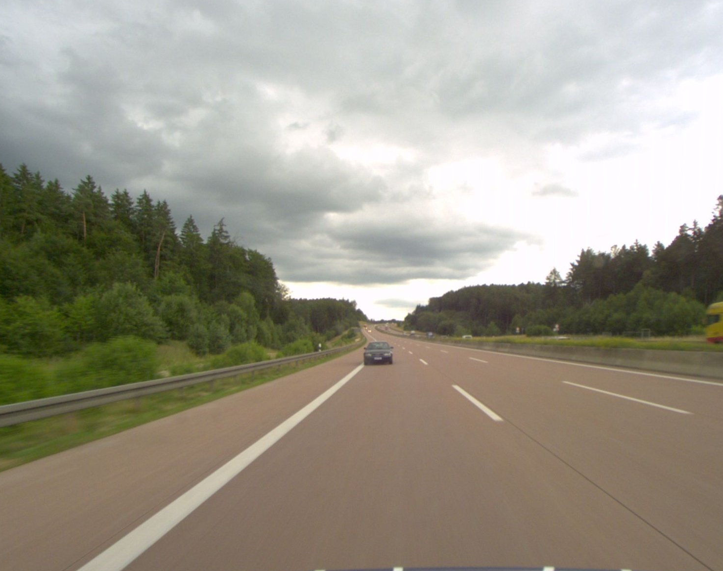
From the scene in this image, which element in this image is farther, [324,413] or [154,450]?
[324,413]

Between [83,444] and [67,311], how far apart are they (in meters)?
57.2

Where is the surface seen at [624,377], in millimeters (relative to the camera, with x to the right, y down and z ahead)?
(9467, 3242, 14874)

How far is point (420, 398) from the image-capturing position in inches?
461

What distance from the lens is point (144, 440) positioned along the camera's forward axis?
7949 mm

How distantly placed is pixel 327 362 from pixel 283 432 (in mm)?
23962

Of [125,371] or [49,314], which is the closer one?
[125,371]

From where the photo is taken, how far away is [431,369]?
835 inches

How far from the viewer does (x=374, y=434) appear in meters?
7.48

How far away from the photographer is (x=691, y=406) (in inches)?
343

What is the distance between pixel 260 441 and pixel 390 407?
399 centimetres

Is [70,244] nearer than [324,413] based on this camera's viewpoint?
No

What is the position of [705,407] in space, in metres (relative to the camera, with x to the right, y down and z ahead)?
(7.28, 2.54, 8.54)

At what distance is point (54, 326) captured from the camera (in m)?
48.8

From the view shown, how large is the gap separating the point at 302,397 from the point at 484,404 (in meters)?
5.50

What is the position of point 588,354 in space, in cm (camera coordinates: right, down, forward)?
(1204, 359, 2222)

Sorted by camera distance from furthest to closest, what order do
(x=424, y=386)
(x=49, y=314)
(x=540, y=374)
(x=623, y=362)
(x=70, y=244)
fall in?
(x=70, y=244) → (x=49, y=314) → (x=623, y=362) → (x=540, y=374) → (x=424, y=386)

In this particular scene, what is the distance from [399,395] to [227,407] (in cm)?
468

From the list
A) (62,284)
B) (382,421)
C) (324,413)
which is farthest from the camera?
(62,284)

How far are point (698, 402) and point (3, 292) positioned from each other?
5940cm

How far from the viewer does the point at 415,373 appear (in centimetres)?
1975

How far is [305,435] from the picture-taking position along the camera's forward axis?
773 cm

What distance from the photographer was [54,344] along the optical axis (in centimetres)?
4321
